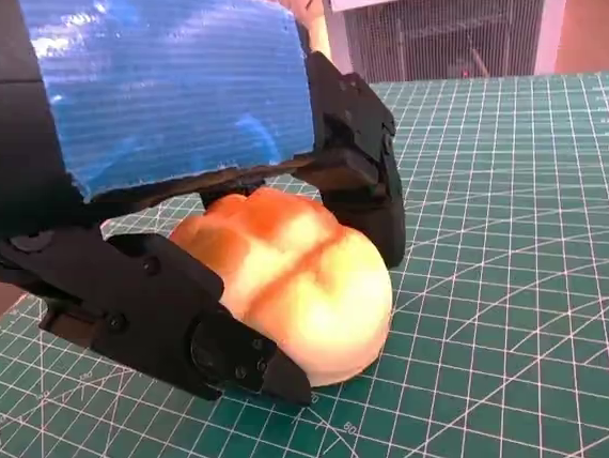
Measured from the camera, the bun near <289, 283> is twelve centimetres away.
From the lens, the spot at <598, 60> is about one hundred ninety-four centimetres away.
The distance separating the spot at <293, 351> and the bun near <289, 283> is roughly two centimetres.
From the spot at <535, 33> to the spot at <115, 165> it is one hundred forty-three centimetres.
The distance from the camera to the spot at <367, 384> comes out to thirteen centimetres.
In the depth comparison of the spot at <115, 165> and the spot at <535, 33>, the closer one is the spot at <115, 165>.
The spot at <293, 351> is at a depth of twelve centimetres.
